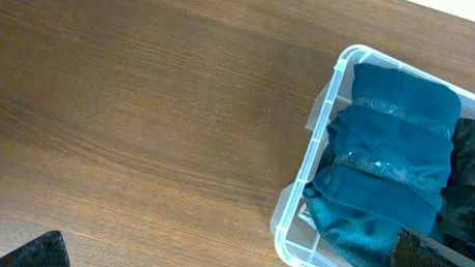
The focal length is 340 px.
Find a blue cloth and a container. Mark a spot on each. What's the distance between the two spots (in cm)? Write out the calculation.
Blue cloth: pixel (371, 194), depth ~ 37.8 cm
Container: pixel (334, 98), depth ~ 41.1 cm
Offset in the image plane ~ 11.5 cm
Depth offset = 41.1 - 37.8 = 3.3 cm
Straight-line distance = sqrt(offset in the image plane**2 + depth offset**2) = sqrt(11.5**2 + 3.3**2) = 12.0 cm
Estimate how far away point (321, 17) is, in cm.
57.0
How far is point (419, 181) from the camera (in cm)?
37.8
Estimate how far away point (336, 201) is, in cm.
39.0
